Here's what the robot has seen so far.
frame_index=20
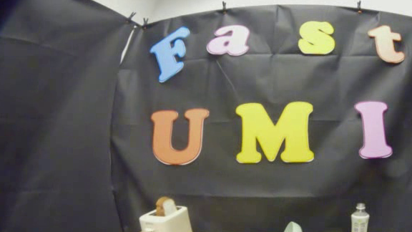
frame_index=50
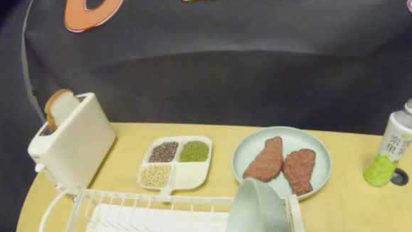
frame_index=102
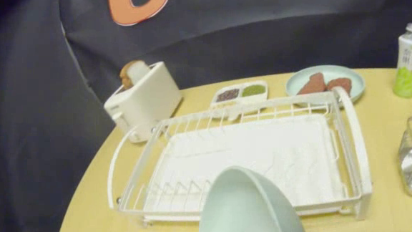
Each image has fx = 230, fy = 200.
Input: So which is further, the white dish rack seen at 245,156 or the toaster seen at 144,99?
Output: toaster
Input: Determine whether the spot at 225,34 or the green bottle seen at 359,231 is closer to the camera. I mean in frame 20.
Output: green bottle seen at 359,231
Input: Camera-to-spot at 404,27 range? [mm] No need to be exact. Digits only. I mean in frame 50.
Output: 368
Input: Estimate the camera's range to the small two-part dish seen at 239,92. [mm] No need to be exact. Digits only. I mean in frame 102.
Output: 673
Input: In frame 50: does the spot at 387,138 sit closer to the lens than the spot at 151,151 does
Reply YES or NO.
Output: YES
